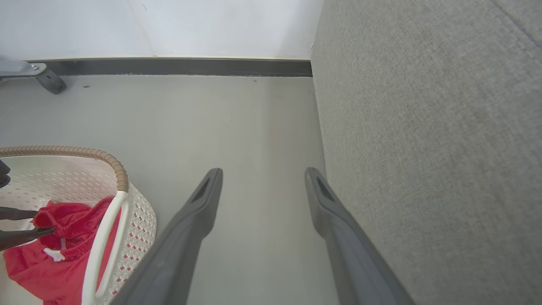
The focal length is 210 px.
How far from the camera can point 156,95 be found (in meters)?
0.523

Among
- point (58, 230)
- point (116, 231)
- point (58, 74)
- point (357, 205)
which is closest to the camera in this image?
point (357, 205)

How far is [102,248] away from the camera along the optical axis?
0.193 meters

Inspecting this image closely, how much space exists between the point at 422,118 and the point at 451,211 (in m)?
0.057

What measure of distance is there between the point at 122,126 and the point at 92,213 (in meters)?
0.243

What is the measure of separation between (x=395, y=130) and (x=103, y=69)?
72.1 cm

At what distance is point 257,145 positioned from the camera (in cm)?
45.8

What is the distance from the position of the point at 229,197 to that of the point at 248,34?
0.368 meters

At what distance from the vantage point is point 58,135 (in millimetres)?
463

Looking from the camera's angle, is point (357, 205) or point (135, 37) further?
point (135, 37)

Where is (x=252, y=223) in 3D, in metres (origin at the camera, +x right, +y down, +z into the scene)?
(-0.035, 0.102, 0.379)

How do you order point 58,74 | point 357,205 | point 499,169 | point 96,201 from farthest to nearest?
point 58,74
point 96,201
point 357,205
point 499,169

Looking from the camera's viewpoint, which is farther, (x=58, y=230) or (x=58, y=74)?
(x=58, y=74)

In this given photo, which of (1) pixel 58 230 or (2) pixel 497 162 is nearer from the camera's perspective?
(2) pixel 497 162

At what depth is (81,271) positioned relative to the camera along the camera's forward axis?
10.58 inches

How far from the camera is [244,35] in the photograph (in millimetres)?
467

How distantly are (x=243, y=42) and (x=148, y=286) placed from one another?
0.539 metres

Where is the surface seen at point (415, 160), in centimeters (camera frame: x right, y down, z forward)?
(8.9, -0.5, 12.5)

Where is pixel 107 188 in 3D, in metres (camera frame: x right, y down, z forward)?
(-0.263, 0.033, 0.323)

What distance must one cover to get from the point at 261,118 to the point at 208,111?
133 millimetres

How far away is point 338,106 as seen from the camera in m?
0.255

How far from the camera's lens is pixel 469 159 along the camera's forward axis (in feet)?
0.316

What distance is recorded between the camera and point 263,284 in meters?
0.333
